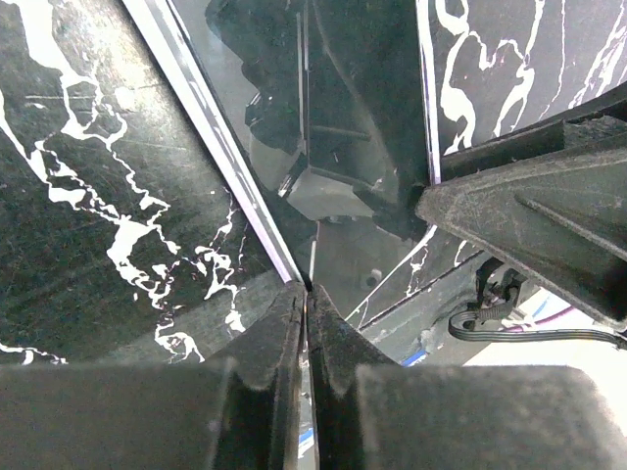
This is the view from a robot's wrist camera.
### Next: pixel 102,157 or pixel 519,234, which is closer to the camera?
pixel 102,157

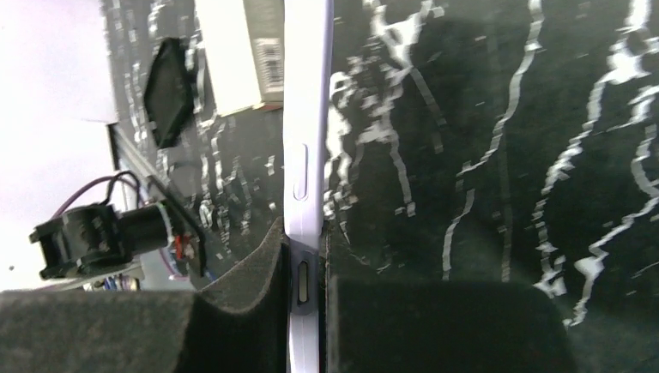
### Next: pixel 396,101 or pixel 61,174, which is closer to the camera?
pixel 396,101

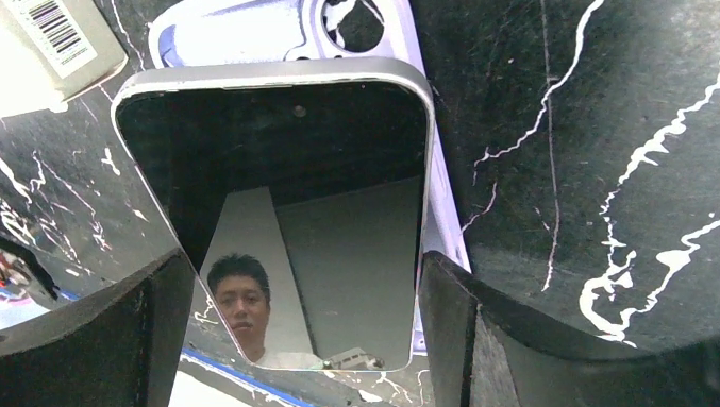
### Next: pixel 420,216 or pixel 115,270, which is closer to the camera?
pixel 420,216

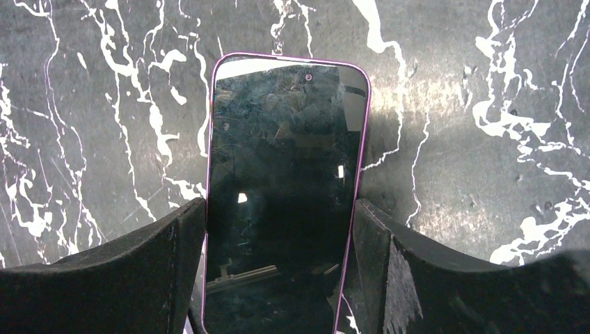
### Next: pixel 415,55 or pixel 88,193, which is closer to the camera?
pixel 415,55

